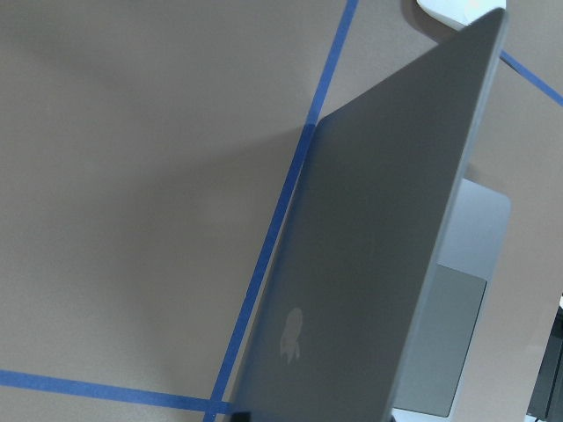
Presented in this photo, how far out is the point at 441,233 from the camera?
0.512 feet

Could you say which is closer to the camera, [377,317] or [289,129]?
[377,317]

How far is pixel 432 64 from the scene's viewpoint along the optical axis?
20.0cm

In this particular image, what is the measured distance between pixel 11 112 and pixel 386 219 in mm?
234

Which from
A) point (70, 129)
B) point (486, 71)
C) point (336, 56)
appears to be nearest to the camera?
point (486, 71)

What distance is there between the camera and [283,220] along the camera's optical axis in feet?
1.099

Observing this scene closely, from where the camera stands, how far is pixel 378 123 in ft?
0.774

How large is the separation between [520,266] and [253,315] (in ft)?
1.054

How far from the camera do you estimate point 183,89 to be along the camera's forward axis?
29.4cm

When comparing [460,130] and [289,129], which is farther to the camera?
[289,129]

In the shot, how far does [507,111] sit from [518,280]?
19.0 cm

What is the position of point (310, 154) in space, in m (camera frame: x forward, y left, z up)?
(0.334, -0.024, 0.048)

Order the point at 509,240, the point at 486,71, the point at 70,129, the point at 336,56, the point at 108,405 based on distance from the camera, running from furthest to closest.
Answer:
the point at 509,240 > the point at 336,56 > the point at 108,405 > the point at 70,129 > the point at 486,71

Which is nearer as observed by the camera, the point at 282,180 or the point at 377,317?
the point at 377,317

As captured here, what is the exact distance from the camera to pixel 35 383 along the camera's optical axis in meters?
0.270

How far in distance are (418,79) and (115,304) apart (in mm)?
242

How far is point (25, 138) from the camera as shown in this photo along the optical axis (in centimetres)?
25.7

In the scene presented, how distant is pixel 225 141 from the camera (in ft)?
1.018

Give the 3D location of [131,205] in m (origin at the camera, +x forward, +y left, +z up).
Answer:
(0.286, 0.105, 0.005)

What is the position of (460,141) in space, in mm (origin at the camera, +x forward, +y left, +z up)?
(160, -70, 28)

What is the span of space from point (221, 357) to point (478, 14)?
1.243ft

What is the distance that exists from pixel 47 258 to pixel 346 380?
0.205 m

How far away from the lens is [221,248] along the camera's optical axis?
31.6 centimetres
